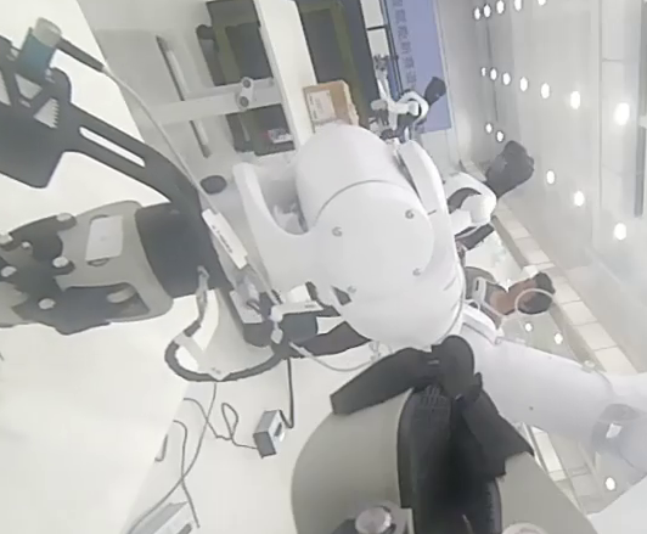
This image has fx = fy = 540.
depth reading for the surface at [28, 78]:
31 cm
farther of the surface at [37, 135] and the surface at [195, 494]:
the surface at [195, 494]
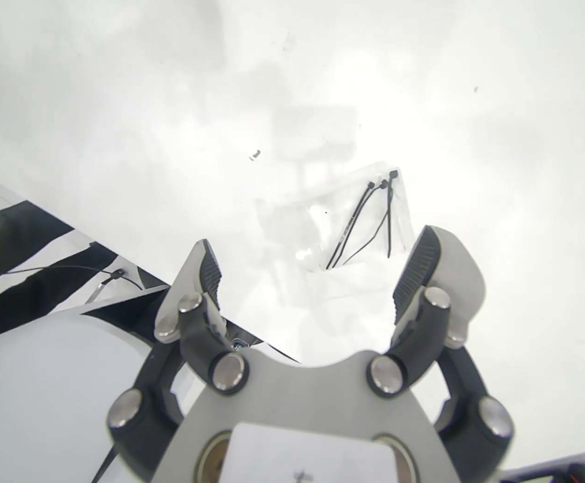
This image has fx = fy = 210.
depth reading for the surface at [542, 302]:
18 cm
farther of the surface at [268, 292] and the surface at [187, 27]:
the surface at [268, 292]
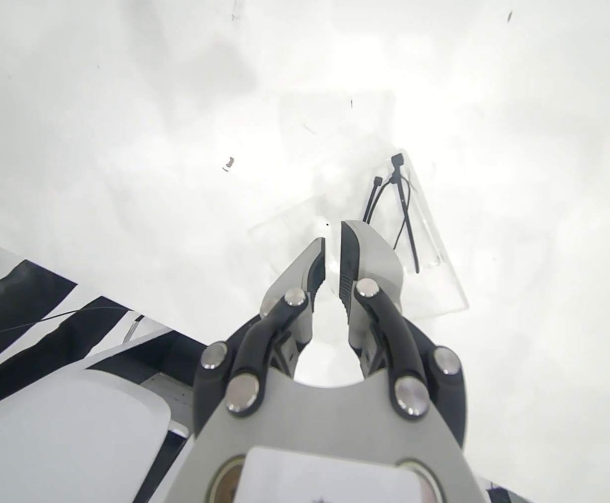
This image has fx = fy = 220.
depth reading for the surface at [75, 401]:
27 cm
farther of the surface at [443, 224] and the surface at [126, 211]:
the surface at [126, 211]
